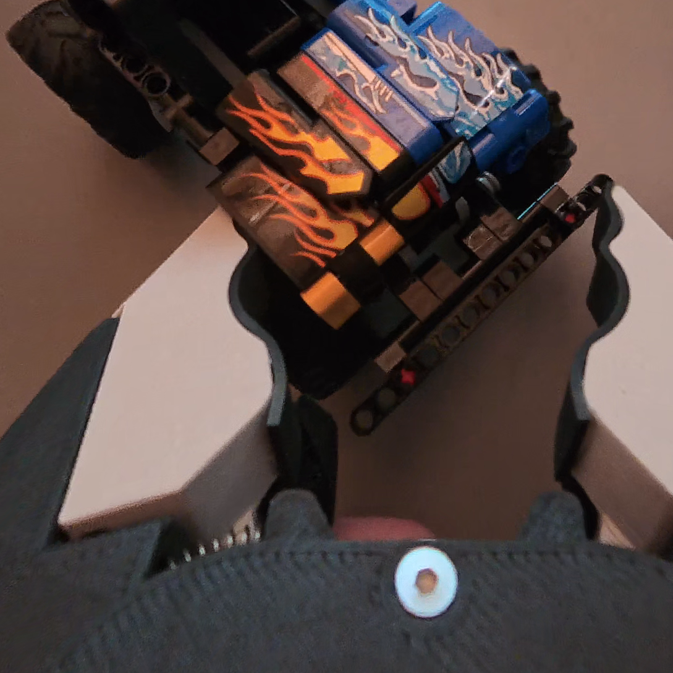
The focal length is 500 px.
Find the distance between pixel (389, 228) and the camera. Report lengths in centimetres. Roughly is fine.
The depth is 10 cm.
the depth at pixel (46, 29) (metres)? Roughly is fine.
Roughly 0.16 m from the viewpoint.
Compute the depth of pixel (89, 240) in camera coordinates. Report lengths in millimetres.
About 217 mm.
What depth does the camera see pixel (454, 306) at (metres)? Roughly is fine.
Its depth is about 0.13 m.
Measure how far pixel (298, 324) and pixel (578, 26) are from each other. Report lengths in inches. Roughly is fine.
Best guess: 7 in.
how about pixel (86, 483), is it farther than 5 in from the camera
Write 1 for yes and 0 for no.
0
